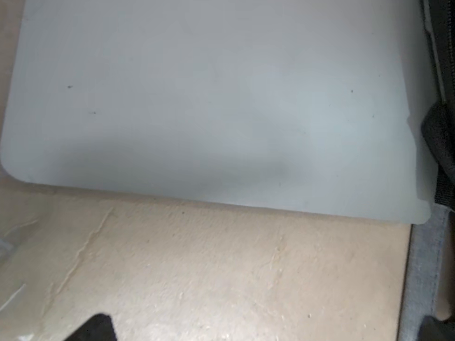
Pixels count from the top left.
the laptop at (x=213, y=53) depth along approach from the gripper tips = 7.5 cm.
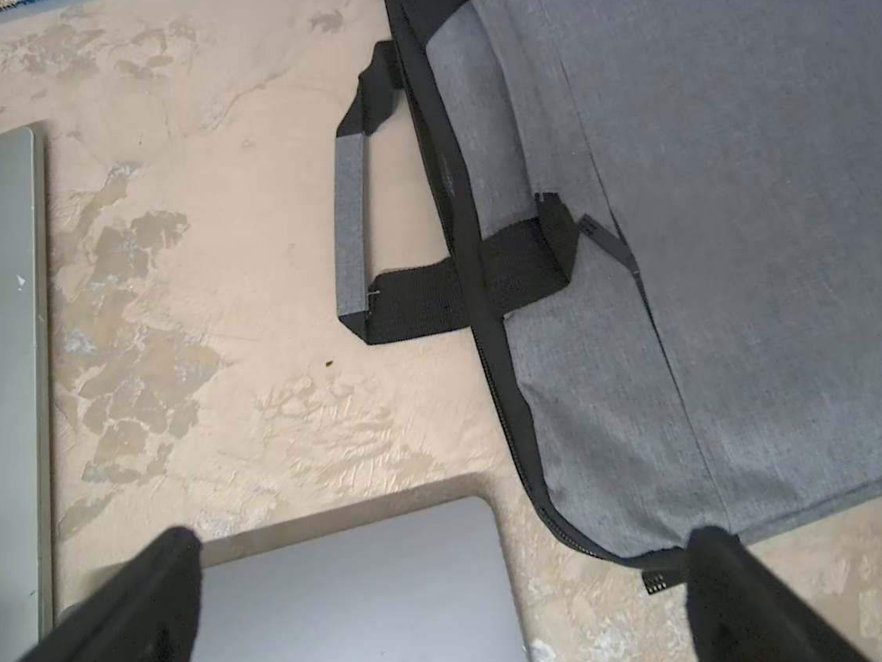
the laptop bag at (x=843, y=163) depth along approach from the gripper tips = 18.1 cm.
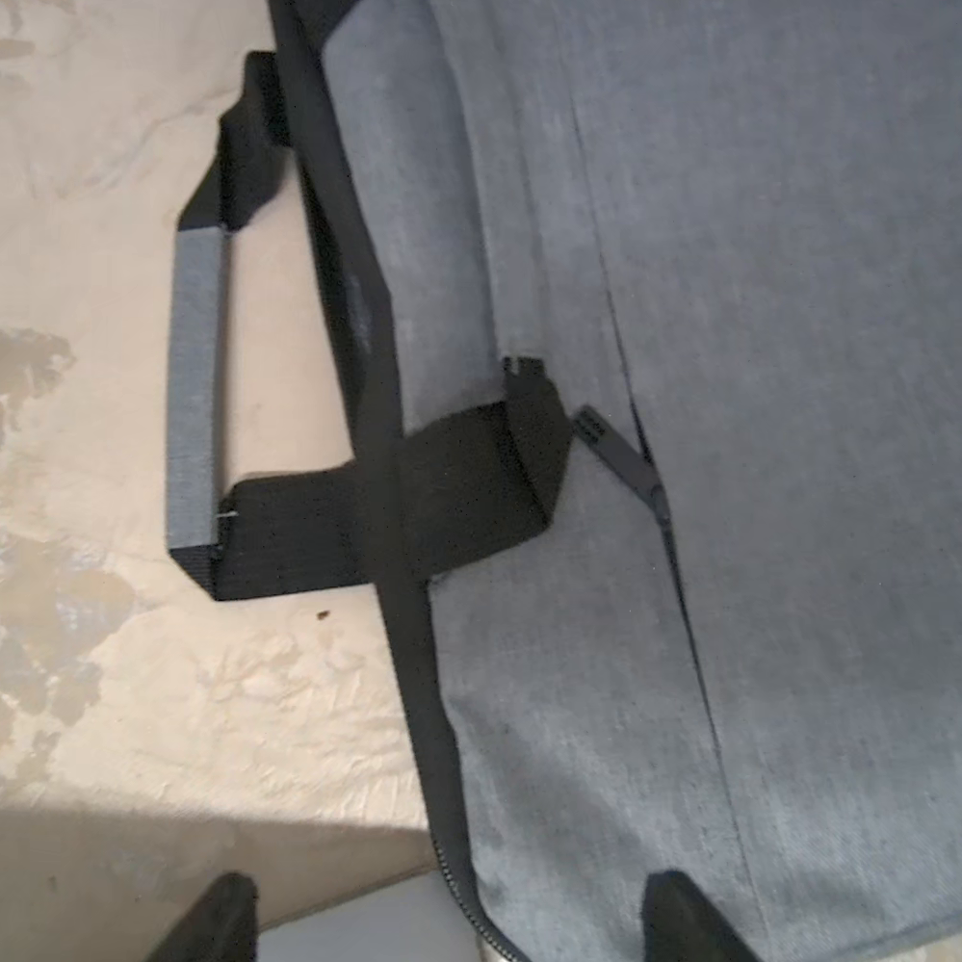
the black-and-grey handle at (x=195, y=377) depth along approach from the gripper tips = 15.4 cm.
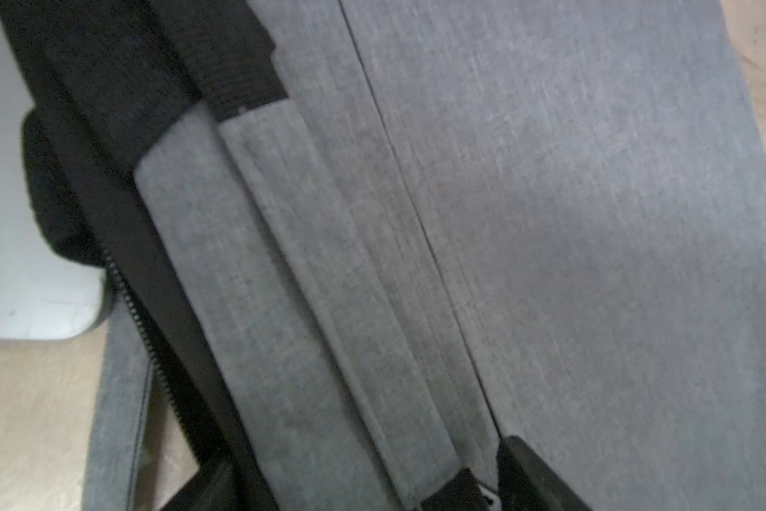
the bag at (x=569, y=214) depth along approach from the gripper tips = 6.1 cm.
